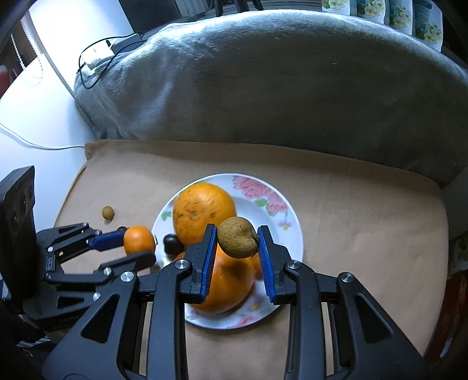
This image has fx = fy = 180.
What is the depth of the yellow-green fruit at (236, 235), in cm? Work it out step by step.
Actual size: about 2.8 cm
Endpoints: (236, 216), (238, 258)
Size in pixels = sqrt((238 - 236)^2 + (258 - 216)^2) = 42 px
Distance from the camera = focal length * actual size / size in pixels = 180 * 2.8 / 42 = 12.0 cm
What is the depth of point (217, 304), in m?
0.128
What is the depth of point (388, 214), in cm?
16.7
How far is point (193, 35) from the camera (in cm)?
13.9
